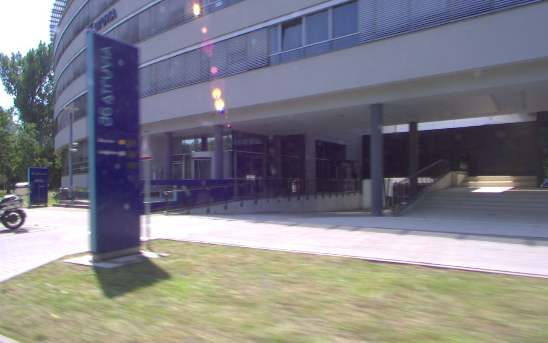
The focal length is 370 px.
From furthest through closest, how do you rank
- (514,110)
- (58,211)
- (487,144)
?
(487,144), (514,110), (58,211)

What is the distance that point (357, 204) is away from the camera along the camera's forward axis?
30488 mm

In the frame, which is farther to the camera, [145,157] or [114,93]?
[145,157]

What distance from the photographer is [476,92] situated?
532 inches

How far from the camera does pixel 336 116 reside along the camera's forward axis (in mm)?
17618

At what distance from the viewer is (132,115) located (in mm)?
6811

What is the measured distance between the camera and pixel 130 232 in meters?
6.69

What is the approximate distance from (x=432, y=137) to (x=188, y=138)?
65.9 feet

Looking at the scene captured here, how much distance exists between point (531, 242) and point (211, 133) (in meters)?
17.3

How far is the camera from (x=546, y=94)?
14.1m

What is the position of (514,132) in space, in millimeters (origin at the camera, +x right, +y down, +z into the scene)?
(17498, -2674, 29029)

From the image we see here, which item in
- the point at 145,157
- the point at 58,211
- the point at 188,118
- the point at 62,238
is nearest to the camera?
the point at 145,157

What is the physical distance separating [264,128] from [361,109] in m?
6.17

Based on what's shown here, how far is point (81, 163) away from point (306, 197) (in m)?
20.4

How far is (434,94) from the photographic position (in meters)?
13.9

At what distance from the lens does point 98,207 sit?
241 inches

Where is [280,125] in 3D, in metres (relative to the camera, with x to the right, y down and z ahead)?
(0.28, -2.35, 19.79)

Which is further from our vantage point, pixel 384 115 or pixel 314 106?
pixel 384 115

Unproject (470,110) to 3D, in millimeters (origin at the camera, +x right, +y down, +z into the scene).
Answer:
(8364, -2502, 16843)

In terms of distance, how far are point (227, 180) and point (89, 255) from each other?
12.3 m

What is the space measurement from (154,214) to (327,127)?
11024 millimetres

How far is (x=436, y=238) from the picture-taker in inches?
333

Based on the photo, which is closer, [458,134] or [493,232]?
[493,232]
